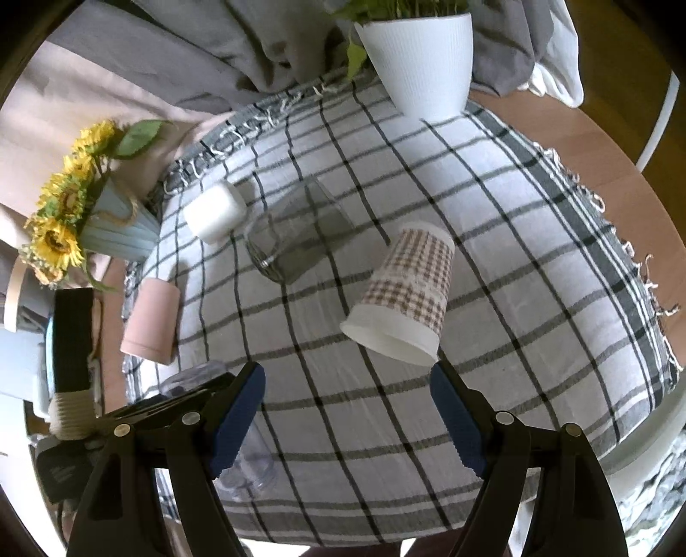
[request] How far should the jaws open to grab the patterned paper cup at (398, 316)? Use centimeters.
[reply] It's about 5.4 cm across.
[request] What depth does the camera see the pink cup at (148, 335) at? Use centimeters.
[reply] Close to 24.9 cm.
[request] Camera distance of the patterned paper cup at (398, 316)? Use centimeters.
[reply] That's 15.1 cm.
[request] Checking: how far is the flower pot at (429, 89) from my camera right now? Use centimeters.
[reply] 23.0 cm, roughly.
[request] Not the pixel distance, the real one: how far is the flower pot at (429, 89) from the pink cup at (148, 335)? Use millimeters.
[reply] roughly 443 mm
